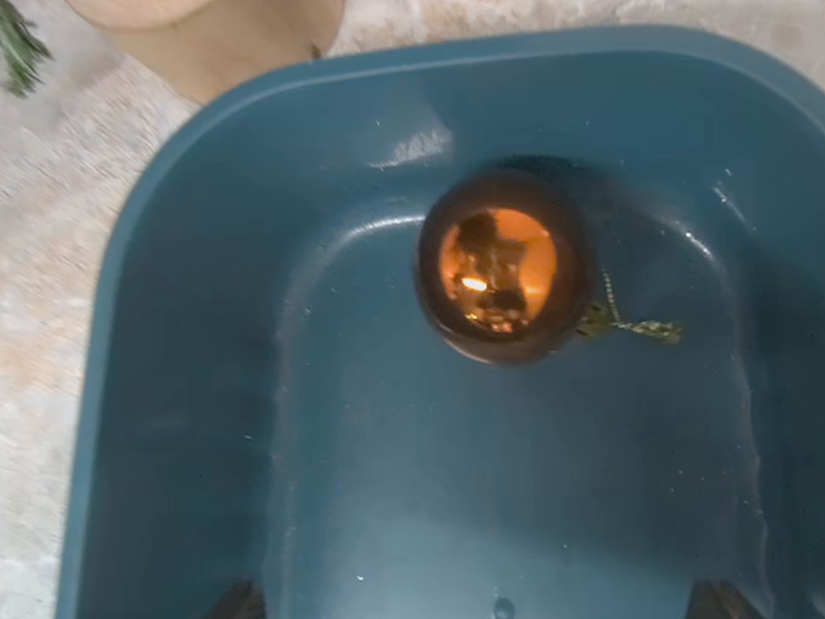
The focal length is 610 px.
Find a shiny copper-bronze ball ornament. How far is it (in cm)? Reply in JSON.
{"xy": [504, 247], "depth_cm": 15.7}
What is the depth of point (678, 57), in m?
0.125
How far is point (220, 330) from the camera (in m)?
0.182
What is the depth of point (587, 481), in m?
0.173
